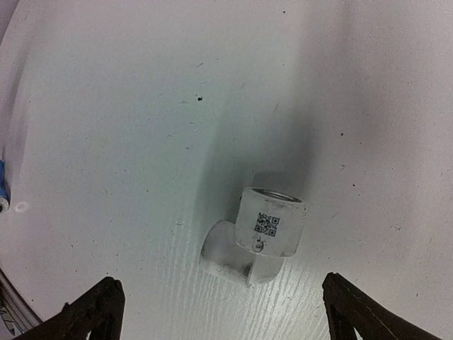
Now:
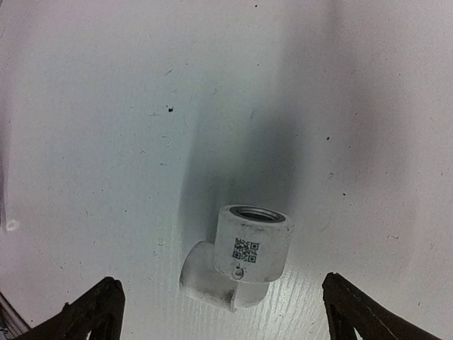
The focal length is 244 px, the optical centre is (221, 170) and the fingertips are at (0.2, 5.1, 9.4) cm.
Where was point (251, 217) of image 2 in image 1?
[273, 196]
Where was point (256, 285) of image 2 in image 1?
[273, 259]
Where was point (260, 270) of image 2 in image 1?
[278, 243]
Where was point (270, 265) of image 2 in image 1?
[287, 240]
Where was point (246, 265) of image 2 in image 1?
[266, 239]
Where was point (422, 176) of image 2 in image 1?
[424, 174]
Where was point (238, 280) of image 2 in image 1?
[258, 252]
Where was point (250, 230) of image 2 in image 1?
[272, 206]
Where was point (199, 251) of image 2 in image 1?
[220, 227]
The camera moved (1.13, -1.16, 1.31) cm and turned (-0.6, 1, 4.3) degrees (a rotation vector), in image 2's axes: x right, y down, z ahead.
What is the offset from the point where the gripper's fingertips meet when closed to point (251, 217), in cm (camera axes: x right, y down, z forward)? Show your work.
Match in image 1: (273, 196)
Lens distortion: small
With the camera's turn undone = (273, 196) rotated by (0.6, -1, -4.3) degrees = (270, 190)
Shift in y = 190 - 217 = -27 px
Pixels from centre = 190 - 170 = 20 px
Depth = (focal length · move down - pixels from centre · move ahead) / shift = (244 · (-1.16) - 20 · 1.31) / (-27) = (-283.04 - 26.2) / (-27) = -309.24 / (-27) = 11.5 cm
Right of the camera = (x - centre x) · depth / focal length = (251 - 221) · 11.5 / 244 = 1.4 cm
Down from the camera = (y - centre y) · depth / focal length = (217 - 170) · 11.5 / 244 = 2.2 cm
From the fingertips = (right, down, depth) - fingertips = (1.4, 2.2, 11.5) - (0.2, 5.1, 9.4) = (1.2, -2.9, 2.1) cm
Would the fingertips close on that exact spot? no
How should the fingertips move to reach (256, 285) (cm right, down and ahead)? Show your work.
Match in image 1: (273, 259)
Lens distortion: too large to triangulate
Depth by eye ≈ 10.7 cm
Right of the camera ≈ 1.7 cm
Down from the camera ≈ 5.5 cm
From the fingertips = (right, down, depth) - fingertips = (1.7, 5.5, 10.7) - (0.2, 5.1, 9.4) = (1.5, 0.4, 1.3) cm
Would the fingertips close on that exact spot? maybe
